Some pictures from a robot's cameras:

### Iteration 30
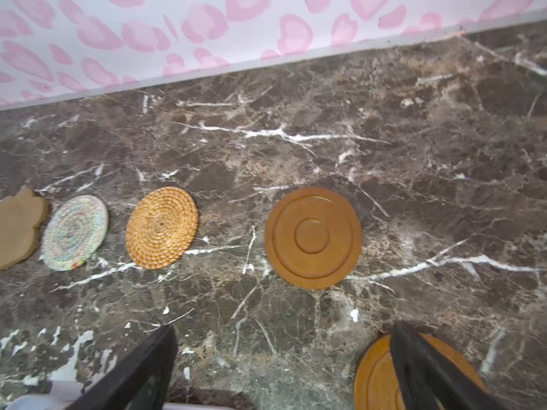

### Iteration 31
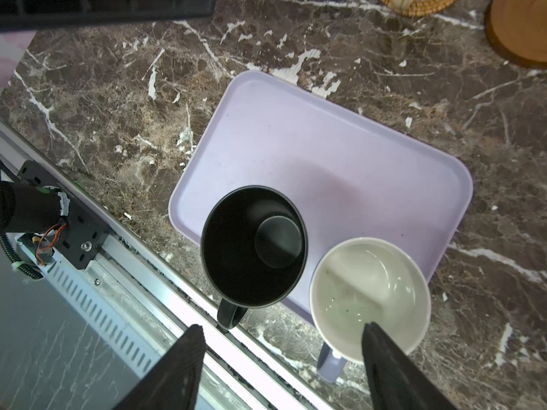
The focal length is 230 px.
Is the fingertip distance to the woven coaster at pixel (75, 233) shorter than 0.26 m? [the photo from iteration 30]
no
